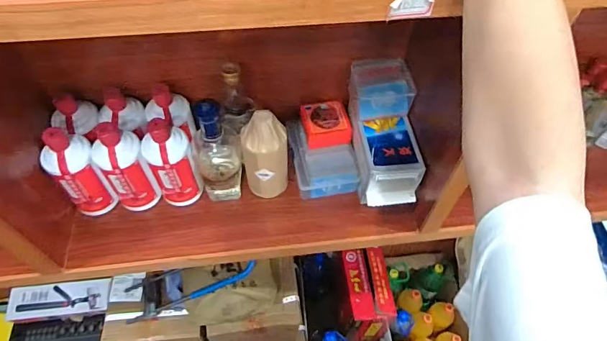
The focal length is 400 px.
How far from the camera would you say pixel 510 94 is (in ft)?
0.87

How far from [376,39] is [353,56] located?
0.05m

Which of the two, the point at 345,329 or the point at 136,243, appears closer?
the point at 136,243

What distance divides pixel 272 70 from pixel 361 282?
0.73 metres

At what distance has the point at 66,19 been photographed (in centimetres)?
30.8

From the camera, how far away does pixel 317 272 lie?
4.651ft

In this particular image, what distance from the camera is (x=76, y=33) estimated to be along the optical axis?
0.31 m

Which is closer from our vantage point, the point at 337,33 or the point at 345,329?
the point at 337,33

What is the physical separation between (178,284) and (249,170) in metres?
0.44

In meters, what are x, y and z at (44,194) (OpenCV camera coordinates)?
(-0.444, 0.041, 0.694)

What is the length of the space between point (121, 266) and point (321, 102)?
48.9cm

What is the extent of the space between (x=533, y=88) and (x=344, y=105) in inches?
22.27

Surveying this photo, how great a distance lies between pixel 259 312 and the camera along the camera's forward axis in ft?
3.28

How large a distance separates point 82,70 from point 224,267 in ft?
1.72

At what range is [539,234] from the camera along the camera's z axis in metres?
0.25

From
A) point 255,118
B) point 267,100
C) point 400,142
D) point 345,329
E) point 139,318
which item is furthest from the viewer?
point 345,329

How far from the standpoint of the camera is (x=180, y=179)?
2.286 ft

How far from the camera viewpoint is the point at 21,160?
25.22 inches

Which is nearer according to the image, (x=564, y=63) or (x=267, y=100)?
(x=564, y=63)

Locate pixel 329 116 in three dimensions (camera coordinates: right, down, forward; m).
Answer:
(0.050, -0.105, 0.789)

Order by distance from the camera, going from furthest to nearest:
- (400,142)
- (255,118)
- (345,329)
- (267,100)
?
1. (345,329)
2. (267,100)
3. (400,142)
4. (255,118)

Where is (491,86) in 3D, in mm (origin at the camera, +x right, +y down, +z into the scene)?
(129, -58, 278)

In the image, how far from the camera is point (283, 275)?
1064 millimetres
